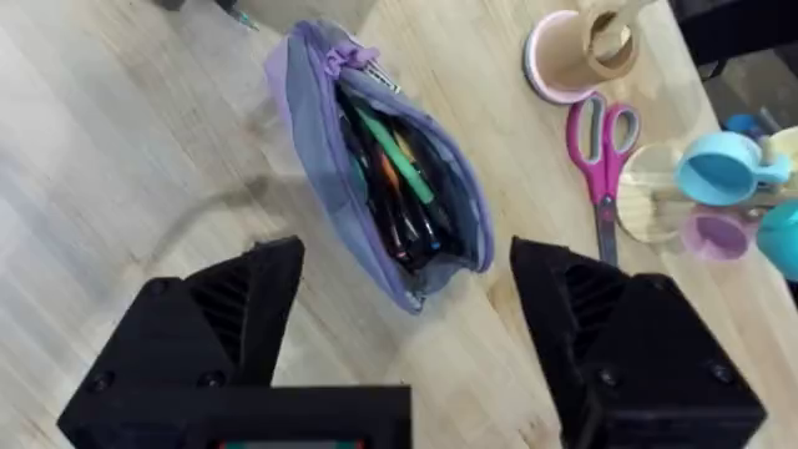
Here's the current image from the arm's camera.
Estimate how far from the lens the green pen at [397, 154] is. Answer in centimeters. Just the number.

33.6

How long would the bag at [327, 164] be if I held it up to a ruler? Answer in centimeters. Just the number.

21.0

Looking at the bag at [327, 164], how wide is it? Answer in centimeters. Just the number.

9.3

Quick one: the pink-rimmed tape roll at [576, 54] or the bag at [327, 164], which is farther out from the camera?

pink-rimmed tape roll

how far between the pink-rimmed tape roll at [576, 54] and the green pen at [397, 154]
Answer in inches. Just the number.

6.3

